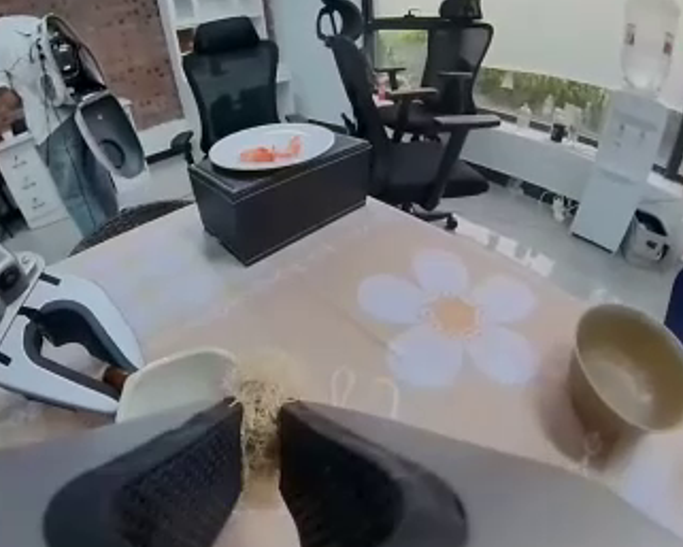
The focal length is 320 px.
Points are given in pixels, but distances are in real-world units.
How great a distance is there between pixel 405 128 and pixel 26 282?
1.742 m

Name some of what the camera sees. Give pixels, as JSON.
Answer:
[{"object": "bowl", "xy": [630, 377]}]

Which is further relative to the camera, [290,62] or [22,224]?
[290,62]

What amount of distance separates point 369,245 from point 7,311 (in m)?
0.359

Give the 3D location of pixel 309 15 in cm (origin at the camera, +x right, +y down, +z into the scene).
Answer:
(-18.8, -238.3, 246.5)

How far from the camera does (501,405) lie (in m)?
0.240

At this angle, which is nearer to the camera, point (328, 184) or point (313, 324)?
point (313, 324)

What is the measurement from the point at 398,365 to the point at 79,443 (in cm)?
23.9

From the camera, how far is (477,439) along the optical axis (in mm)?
221

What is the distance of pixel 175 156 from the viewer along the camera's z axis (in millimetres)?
2763

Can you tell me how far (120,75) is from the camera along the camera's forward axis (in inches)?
82.08

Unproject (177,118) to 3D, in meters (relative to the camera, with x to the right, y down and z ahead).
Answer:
(-1.563, -1.538, 2.653)

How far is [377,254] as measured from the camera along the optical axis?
0.378 metres

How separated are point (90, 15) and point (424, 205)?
3013mm

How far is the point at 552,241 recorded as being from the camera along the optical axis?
1.768m

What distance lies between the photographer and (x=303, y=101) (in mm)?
3091

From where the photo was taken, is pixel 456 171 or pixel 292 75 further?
pixel 292 75

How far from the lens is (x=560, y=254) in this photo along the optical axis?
1.688m
